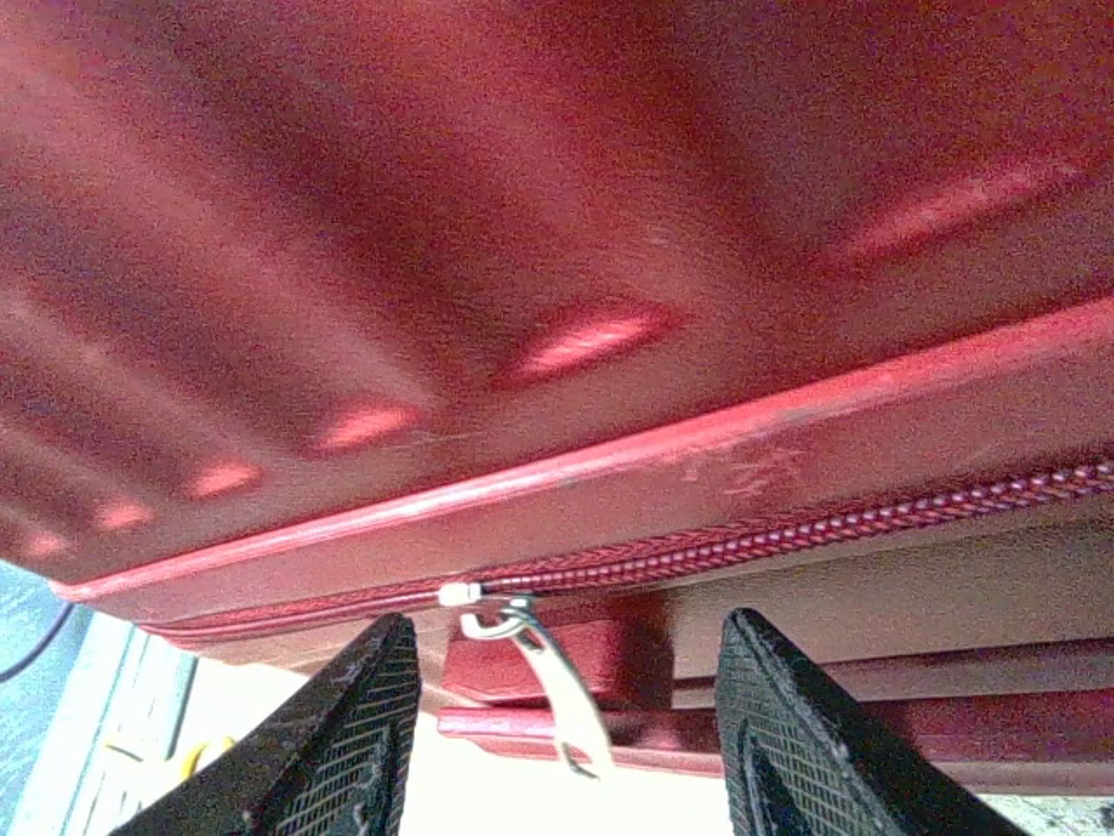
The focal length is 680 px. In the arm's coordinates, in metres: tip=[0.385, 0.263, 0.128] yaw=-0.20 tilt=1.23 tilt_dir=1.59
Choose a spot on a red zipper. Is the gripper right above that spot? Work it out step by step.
Red zipper: pixel (702, 549)
Where the gripper would land: (680, 711)
Gap right in the image ≈ 0.024 m
Gap up in the image ≈ 0.006 m
Image right, in the arm's axes = (cos(yaw), sin(yaw)) = (cos(-0.20), sin(-0.20)) = (0.980, -0.199)
Image up, in the arm's axes = (-sin(yaw), cos(yaw)) = (0.199, 0.980)
Move = gap right × image right + gap up × image up = 0.024 × (0.980, -0.199) + 0.006 × (0.199, 0.980) = (0.025, 0.001) m
Goal = tip + move = (0.385, 0.263) + (0.025, 0.001) = (0.410, 0.264) m
Length of the move = √(0.025² + 0.001²) = 0.025 m
Lined up (within 0.02 m)? 0.025 ≥ 0.02, so no
